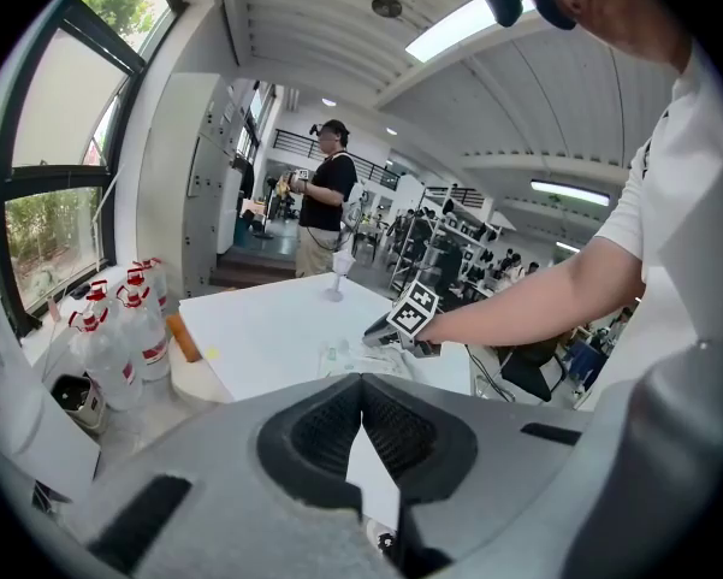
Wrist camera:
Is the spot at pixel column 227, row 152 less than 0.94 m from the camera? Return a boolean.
false

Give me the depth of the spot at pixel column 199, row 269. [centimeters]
I'd say 132.4 cm.

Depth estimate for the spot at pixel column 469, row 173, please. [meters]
3.052 m or so.

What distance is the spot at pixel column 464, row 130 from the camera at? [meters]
1.978 m or so.

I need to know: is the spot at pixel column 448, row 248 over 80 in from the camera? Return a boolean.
true

